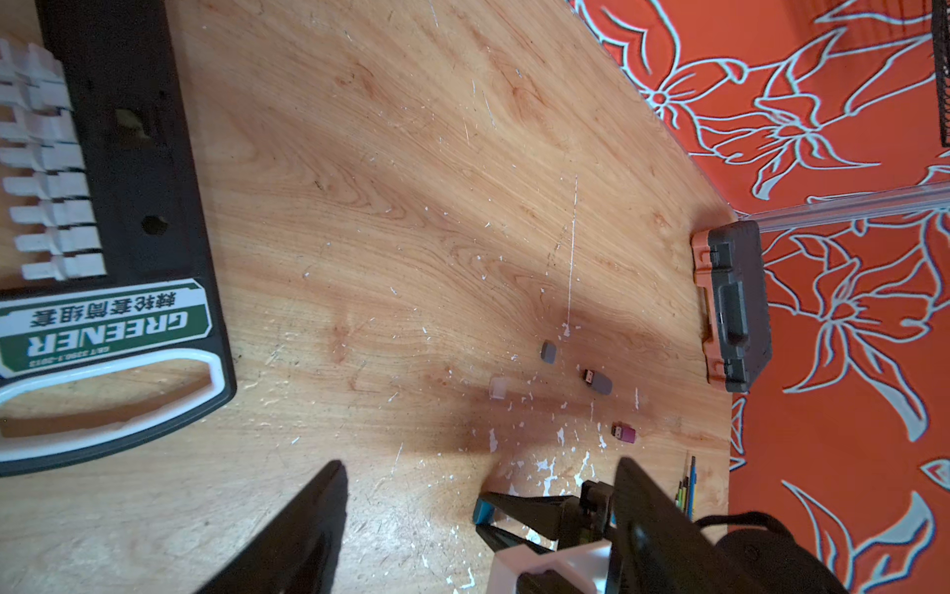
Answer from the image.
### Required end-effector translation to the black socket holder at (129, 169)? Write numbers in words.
seventeen centimetres left / six centimetres up / ten centimetres forward

